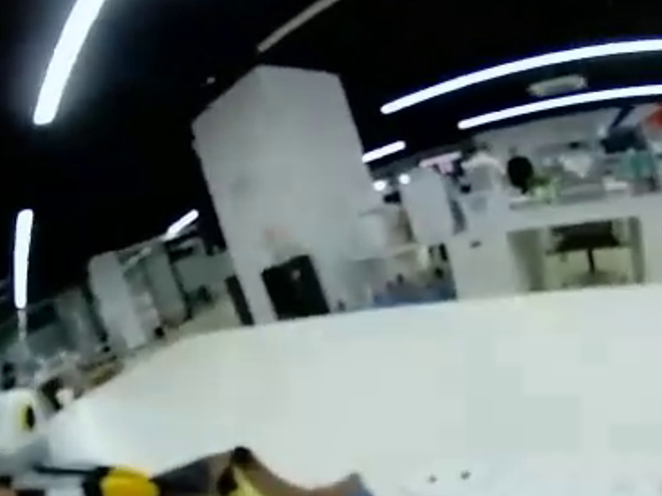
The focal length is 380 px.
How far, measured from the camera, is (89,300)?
16.390 ft

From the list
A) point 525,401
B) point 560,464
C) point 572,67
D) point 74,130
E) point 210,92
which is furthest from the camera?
point 572,67

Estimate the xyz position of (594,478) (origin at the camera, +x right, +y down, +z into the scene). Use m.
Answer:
(0.233, 0.190, 0.227)

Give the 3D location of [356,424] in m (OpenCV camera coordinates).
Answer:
(0.033, 0.240, 0.477)

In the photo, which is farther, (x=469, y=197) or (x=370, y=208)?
(x=370, y=208)

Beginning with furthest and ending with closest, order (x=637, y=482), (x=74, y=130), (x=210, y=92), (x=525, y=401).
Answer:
1. (x=210, y=92)
2. (x=74, y=130)
3. (x=525, y=401)
4. (x=637, y=482)

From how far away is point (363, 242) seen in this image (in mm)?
2673

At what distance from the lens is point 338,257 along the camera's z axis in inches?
119.15

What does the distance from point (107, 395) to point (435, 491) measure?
130.6cm

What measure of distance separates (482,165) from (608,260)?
168.9cm

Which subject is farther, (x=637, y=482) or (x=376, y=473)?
(x=376, y=473)

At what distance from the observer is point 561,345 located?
0.496m

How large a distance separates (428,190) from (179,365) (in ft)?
5.677

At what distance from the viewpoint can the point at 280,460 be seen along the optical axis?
44.4 centimetres

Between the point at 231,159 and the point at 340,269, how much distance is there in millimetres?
1341

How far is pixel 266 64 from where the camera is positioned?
10.308 ft

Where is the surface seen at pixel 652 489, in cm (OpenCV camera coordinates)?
(26.8, 18.1, 18.0)

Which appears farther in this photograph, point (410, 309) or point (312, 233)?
point (312, 233)

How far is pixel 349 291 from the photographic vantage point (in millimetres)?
2988

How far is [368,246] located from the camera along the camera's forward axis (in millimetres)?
2637

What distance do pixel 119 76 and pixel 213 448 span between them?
9.904 ft

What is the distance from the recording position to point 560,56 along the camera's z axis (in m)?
3.602

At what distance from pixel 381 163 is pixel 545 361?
18.220 feet
